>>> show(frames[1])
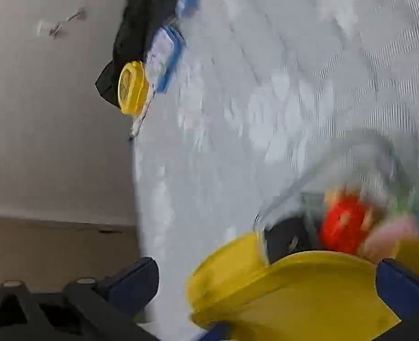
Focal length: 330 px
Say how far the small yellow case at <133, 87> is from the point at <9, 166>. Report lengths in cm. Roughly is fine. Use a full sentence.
The 3D distance between the small yellow case at <133, 87> and the point at <9, 166> comes to 138 centimeters.
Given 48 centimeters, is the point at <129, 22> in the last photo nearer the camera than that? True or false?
false
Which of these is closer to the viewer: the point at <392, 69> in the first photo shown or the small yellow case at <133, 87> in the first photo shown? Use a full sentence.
Checking the point at <392, 69> in the first photo shown against the small yellow case at <133, 87> in the first photo shown, the one with less depth is the point at <392, 69> in the first photo shown.
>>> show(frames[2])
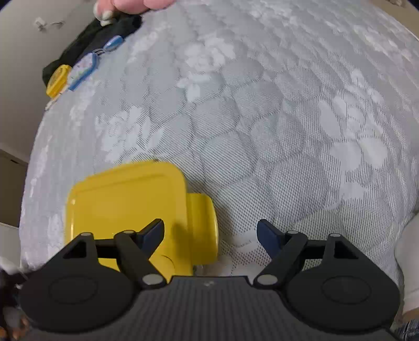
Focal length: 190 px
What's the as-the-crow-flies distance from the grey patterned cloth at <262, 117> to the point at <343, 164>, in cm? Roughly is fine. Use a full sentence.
The estimated distance from the point at <343, 164> to the grey patterned cloth at <262, 117> is 12 centimeters.
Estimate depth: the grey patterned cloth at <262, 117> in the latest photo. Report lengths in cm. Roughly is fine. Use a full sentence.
The grey patterned cloth at <262, 117> in the latest photo is at a depth of 25 centimeters.
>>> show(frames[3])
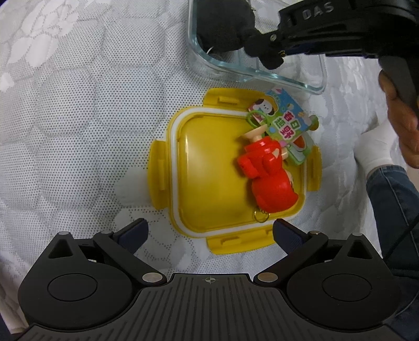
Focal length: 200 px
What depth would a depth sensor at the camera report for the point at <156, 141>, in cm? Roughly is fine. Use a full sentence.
The distance from the camera to the point at <156, 141> is 18 centimeters.
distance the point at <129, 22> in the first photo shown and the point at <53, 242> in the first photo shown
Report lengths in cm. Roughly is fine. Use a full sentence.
The point at <129, 22> in the first photo shown and the point at <53, 242> in the first photo shown sit about 175 centimeters from each other.
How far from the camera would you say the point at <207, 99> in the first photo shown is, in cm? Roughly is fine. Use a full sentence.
The camera sees the point at <207, 99> in the first photo shown at a depth of 60 centimeters.
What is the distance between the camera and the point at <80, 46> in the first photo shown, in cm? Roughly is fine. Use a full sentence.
From the lens, the point at <80, 46> in the first photo shown is about 139 centimeters away.
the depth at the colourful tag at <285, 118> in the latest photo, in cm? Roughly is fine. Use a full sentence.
The colourful tag at <285, 118> in the latest photo lies at roughly 20 centimeters from the camera.
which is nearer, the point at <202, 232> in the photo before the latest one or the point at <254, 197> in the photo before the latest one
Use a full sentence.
Of the point at <202, 232> in the photo before the latest one and the point at <254, 197> in the photo before the latest one, the camera is closer to the point at <202, 232> in the photo before the latest one.
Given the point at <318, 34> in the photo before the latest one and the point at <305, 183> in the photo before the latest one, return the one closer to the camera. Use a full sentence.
Measured from the camera, the closer of the point at <318, 34> in the photo before the latest one and the point at <305, 183> in the photo before the latest one is the point at <305, 183> in the photo before the latest one.
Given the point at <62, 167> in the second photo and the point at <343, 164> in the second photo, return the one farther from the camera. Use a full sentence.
Depth comparison of the point at <62, 167> in the second photo and the point at <343, 164> in the second photo: the farther is the point at <62, 167> in the second photo.
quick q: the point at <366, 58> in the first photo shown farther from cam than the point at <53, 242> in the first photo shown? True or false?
false
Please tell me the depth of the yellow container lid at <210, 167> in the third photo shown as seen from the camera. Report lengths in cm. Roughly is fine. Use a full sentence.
Relative to the camera, the yellow container lid at <210, 167> in the third photo shown sits at a depth of 20 centimeters.
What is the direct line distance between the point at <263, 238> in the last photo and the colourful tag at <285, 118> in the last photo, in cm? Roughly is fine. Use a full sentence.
The distance separating the point at <263, 238> in the last photo and the colourful tag at <285, 118> in the last photo is roughly 14 centimeters.
